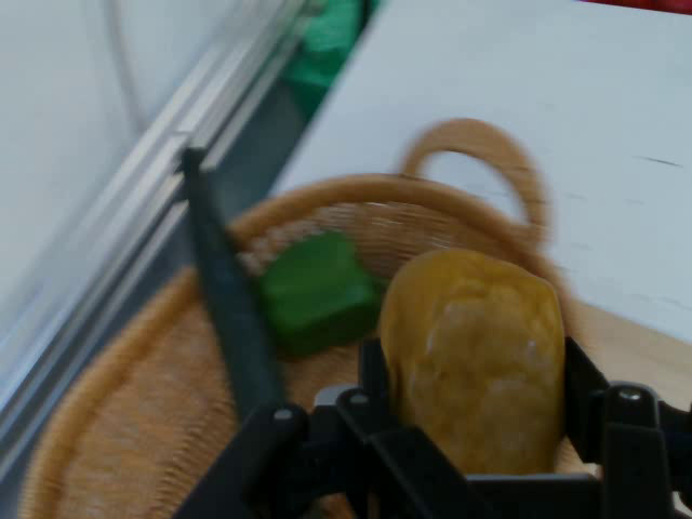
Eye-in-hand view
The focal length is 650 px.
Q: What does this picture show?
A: A black gripper holds a yellow-brown lumpy item above a woven basket containing green items, next to a white surface.
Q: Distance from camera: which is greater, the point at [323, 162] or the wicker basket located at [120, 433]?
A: The point at [323, 162]
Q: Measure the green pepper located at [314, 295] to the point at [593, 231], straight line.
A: 8.8 inches
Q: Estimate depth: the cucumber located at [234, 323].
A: 15.9 inches
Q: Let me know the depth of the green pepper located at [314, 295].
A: 16.6 inches
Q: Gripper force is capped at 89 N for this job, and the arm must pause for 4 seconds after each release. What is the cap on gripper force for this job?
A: 89 N
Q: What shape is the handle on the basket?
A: It is a curved loop, like an arch.
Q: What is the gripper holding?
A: A lumpy yellow-brown object
